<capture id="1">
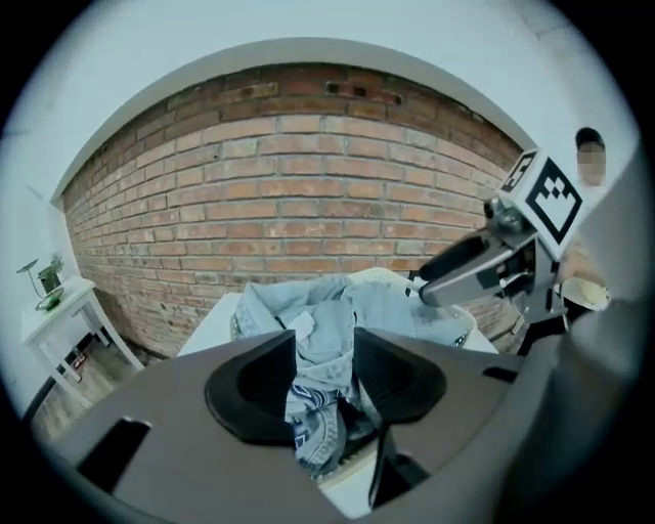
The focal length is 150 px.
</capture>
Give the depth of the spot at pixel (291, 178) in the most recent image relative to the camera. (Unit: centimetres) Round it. 39 centimetres
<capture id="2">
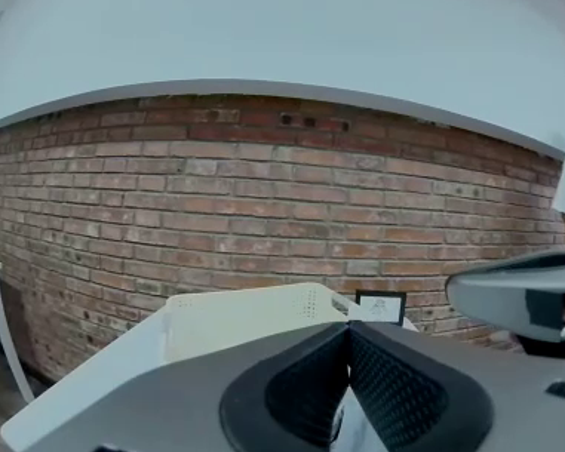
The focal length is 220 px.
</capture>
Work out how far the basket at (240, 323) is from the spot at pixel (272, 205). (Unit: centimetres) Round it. 36 centimetres
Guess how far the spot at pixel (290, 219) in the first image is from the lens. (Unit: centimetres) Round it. 44 centimetres
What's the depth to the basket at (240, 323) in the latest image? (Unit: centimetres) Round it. 52 centimetres
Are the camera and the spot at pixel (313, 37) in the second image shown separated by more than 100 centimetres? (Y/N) N
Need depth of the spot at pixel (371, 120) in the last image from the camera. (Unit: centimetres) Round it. 66 centimetres
